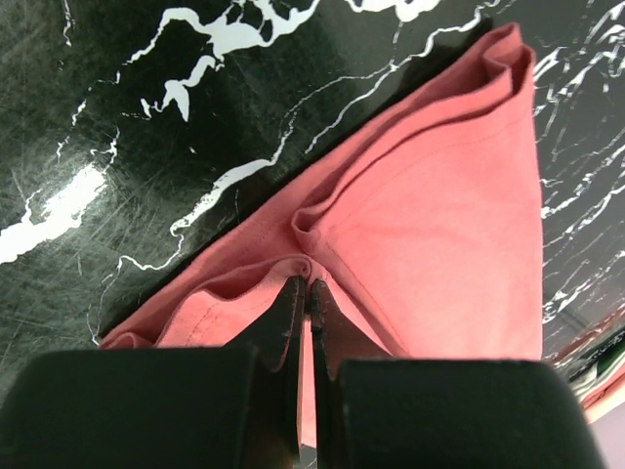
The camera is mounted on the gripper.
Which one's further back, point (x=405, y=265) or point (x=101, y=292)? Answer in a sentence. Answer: Ranking point (x=405, y=265) and point (x=101, y=292) by depth, the farther comes out as point (x=405, y=265).
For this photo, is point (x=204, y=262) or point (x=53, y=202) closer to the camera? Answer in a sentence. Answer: Weighing point (x=204, y=262) against point (x=53, y=202) for camera distance, the nearer is point (x=53, y=202).
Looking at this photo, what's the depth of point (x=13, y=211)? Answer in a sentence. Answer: The camera sees point (x=13, y=211) at a depth of 122 millimeters.
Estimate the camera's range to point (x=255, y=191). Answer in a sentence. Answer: In this image, the depth of point (x=255, y=191) is roughly 157 millimeters.
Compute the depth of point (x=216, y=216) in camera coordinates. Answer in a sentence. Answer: Point (x=216, y=216) is at a depth of 156 millimeters.
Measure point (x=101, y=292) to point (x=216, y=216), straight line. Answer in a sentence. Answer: The estimated distance from point (x=216, y=216) to point (x=101, y=292) is 56 millimeters.
